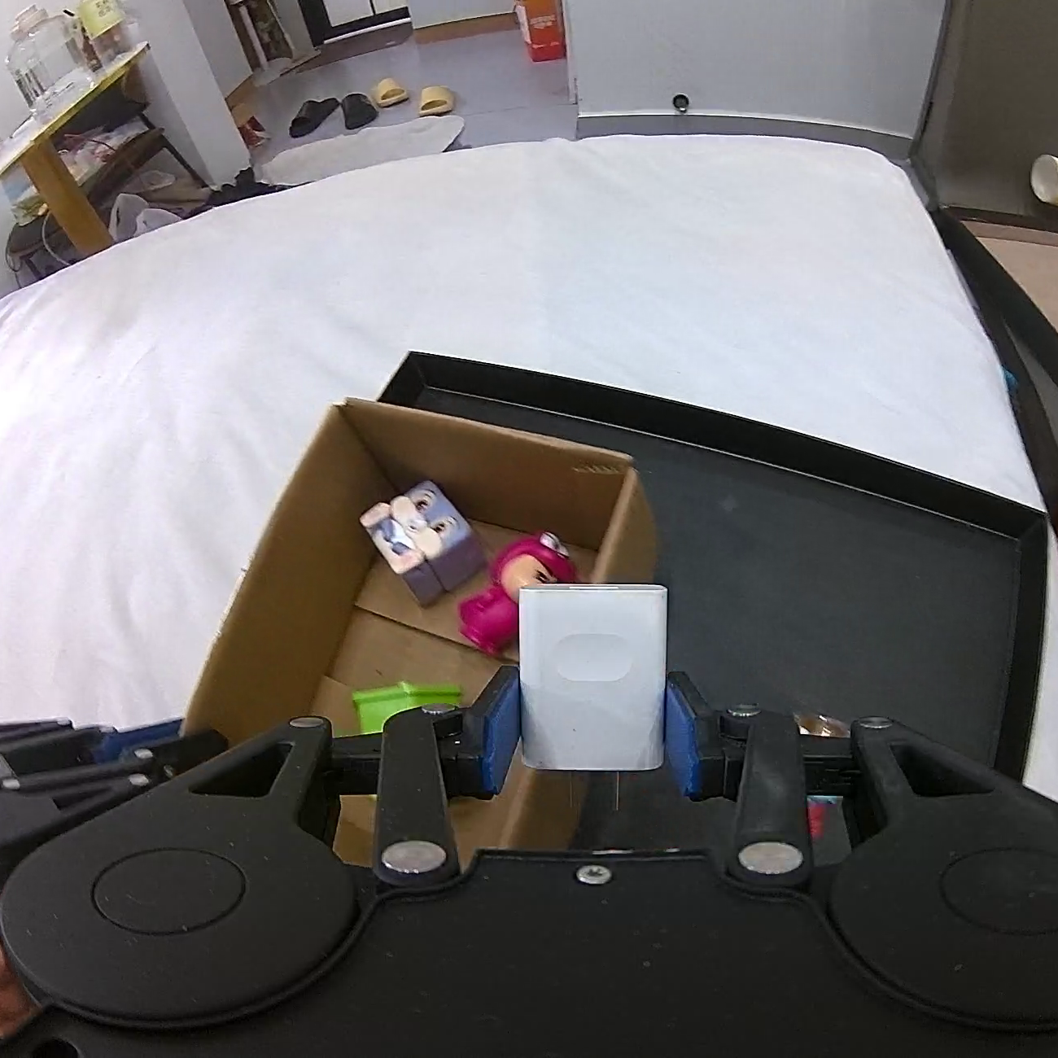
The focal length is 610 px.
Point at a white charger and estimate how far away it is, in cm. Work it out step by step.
Location: (592, 676)
Edges: (593, 583), (593, 771)
Apparent size = 771 - 583 = 188 px
Actual size ≈ 4.1 cm
Depth = focal length × actual size / apparent size = 610 × 4.1 / 188 = 13.3 cm
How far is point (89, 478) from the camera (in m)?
0.40
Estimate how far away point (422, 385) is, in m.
0.39
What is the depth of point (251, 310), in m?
0.47
